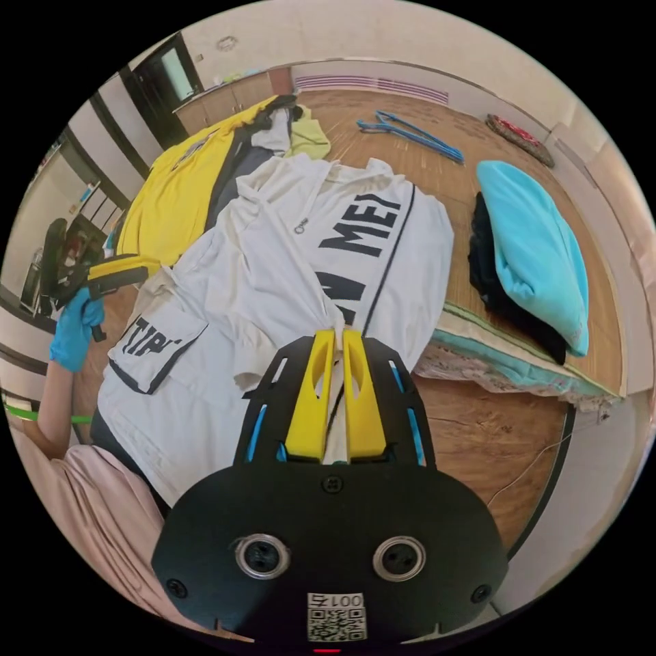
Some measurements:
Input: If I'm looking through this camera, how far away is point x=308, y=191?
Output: 30.3 cm.
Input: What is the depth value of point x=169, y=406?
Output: 19.5 cm.
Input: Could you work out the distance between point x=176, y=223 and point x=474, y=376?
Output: 76.5 cm.
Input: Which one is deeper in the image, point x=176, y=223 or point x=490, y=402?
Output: Point x=490, y=402.
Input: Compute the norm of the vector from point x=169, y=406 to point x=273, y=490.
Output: 25.9 cm.
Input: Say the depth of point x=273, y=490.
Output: 4.2 cm.
